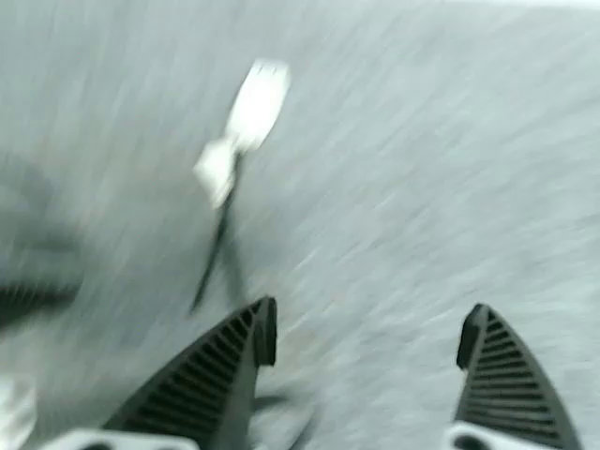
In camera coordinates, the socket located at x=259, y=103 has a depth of 348 mm.
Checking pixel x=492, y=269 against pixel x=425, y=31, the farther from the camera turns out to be pixel x=425, y=31.
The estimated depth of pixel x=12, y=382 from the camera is 287 mm.
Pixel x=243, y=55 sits 366 mm from the camera.
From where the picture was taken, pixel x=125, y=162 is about 339 mm away.
